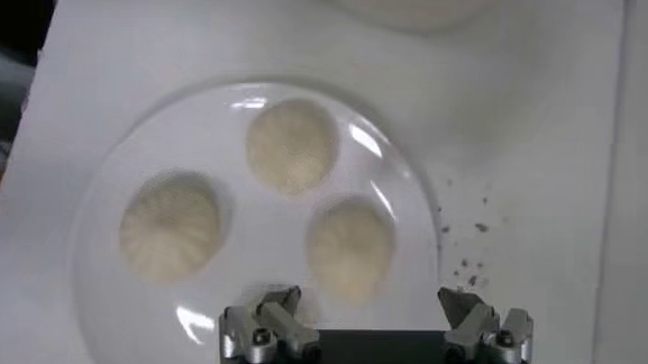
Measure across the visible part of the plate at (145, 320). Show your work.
Real size ≈ 30.9 cm
Edge pixels: (75, 306), (411, 170)
Size in the image = √((411 - 75)² + (306 - 170)²) = 362 px
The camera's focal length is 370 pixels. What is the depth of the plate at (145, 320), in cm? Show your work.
Depth = focal length · real size / size in the image = 370 · 30.9 / 362 = 31.6 cm
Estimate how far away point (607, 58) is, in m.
0.42
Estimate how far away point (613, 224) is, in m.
0.41
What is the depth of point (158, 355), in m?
0.32
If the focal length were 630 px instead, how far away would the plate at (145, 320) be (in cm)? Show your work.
Depth = focal length · real size / size in the image = 630 · 30.9 / 362 = 53.8 cm
